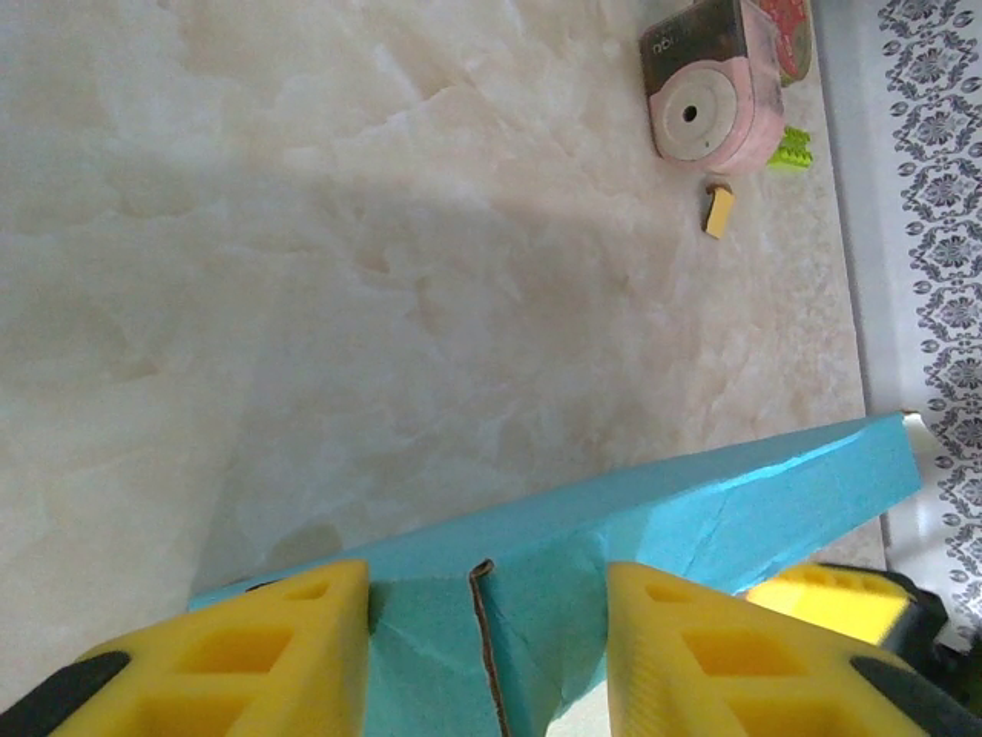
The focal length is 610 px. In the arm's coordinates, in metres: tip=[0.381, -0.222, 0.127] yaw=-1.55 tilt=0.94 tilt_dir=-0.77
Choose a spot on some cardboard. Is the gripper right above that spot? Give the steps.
Cardboard: at (482, 648)
Spot straight below the gripper: (486, 593)
Offset right in the image ≈ -0.012 m
Offset up in the image ≈ -0.004 m
Image right, in the arm's axes = (cos(yaw), sin(yaw)) = (cos(-1.55), sin(-1.55)) = (0.021, -1.000)
Image up, in the arm's axes = (-sin(yaw), cos(yaw)) = (1.000, 0.021)
Move = offset right × image right + offset up × image up = -0.012 × (0.021, -1.000) + (-0.004) × (1.000, 0.021) = (-0.004, 0.012) m
Goal = tip + move = (0.381, -0.222) + (-0.004, 0.012) = (0.377, -0.210) m
Distance to move = √((-0.004)² + 0.012²) = 0.013 m
Lined up (within 0.02 m)? 0.013 < 0.02, so yes
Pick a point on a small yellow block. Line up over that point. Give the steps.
Small yellow block: at (721, 206)
Spot straight below the gripper: (486, 593)
Offset right in the image ≈ 0.296 m
Offset up in the image ≈ 0.184 m
Image right, in the arm's axes = (cos(yaw), sin(yaw)) = (cos(-1.55), sin(-1.55)) = (0.021, -1.000)
Image up, in the arm's axes = (-sin(yaw), cos(yaw)) = (1.000, 0.021)
Move = offset right × image right + offset up × image up = 0.296 × (0.021, -1.000) + 0.184 × (1.000, 0.021) = (0.190, -0.292) m
Goal = tip + move = (0.381, -0.222) + (0.190, -0.292) = (0.571, -0.514) m
Distance to move = √(0.190² + (-0.292)²) = 0.348 m
Lined up before the move (within 0.02 m)? 0.348 ≥ 0.02, so no
